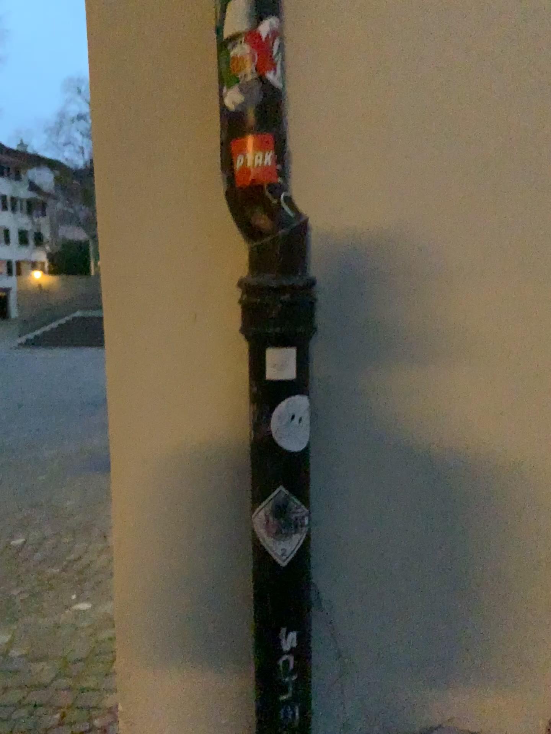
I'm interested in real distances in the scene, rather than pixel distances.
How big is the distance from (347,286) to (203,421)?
1.13ft

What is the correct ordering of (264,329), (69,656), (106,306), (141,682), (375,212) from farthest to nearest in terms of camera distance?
(69,656), (141,682), (106,306), (375,212), (264,329)

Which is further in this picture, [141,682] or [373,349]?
[141,682]

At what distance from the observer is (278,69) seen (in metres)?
0.93

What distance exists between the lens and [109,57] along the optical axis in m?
1.03

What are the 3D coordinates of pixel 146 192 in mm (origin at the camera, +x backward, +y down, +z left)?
(-1045, -285, 218)

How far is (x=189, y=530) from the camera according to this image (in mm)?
1119

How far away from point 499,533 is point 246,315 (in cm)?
58

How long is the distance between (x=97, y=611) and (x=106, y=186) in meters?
2.48

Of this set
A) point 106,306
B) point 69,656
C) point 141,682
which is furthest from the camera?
point 69,656

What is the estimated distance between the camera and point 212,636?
45.1 inches

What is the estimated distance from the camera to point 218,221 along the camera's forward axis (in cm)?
104

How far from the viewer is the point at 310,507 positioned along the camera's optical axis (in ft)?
3.63

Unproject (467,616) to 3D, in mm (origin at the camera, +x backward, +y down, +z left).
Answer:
(-1091, 459, -344)

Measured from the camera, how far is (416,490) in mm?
1071

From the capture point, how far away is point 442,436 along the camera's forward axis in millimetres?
1052

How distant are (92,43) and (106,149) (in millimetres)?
170

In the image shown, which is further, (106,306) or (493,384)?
(106,306)

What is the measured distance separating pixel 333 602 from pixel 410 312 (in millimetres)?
551

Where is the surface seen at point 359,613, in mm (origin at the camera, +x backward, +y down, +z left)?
(-1126, 468, -155)

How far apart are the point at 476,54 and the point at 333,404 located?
1.99ft

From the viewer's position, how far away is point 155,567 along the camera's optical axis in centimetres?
114
